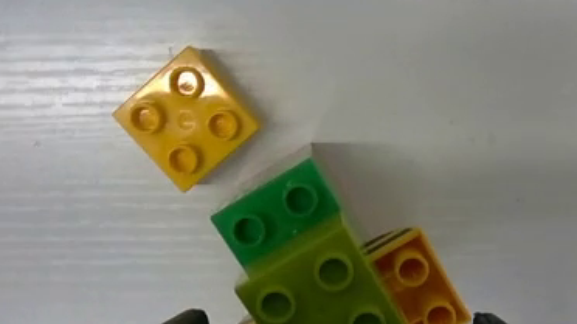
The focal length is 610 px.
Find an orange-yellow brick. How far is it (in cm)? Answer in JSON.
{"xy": [186, 117], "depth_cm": 18.2}
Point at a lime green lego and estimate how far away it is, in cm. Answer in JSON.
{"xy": [318, 299], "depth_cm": 14.8}
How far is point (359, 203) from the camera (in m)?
0.210
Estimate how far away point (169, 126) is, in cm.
18.3
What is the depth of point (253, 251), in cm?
16.3
